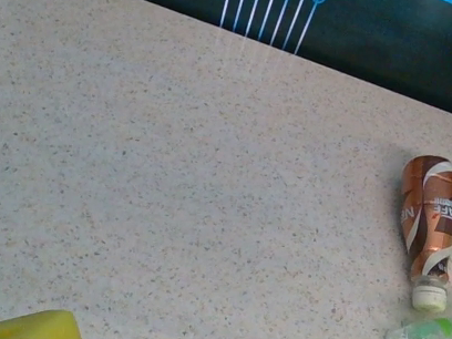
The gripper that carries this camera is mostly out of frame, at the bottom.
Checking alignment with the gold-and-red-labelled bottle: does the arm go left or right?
right

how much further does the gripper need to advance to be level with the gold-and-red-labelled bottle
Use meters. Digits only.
0.306

